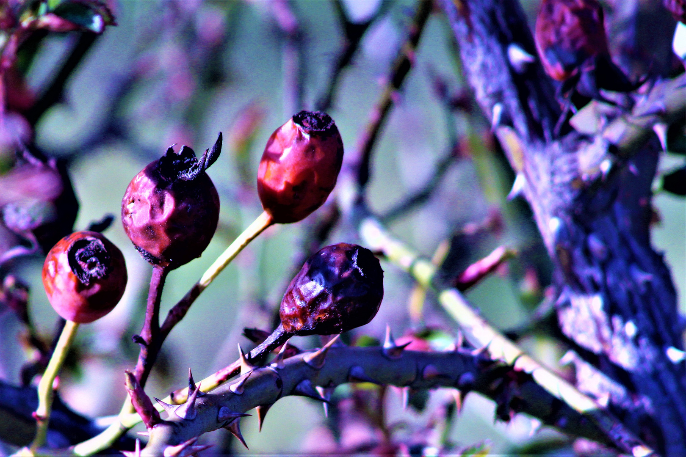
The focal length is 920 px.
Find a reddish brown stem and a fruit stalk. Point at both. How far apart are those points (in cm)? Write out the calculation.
Reddish brown stem: at (150, 327), depth: about 11.9 cm
Fruit stalk: at (49, 381), depth: about 12.5 cm
Offset in the image plane: about 1.7 cm
Depth offset = 12.5 - 11.9 = 0.6 cm
Straight-line distance = sqrt(offset in the image plane^2 + depth offset^2) = sqrt(1.7^2 + 0.6^2) = 1.8 cm
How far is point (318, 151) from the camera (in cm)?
12.0
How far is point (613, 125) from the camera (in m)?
0.156
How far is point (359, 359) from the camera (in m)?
0.133
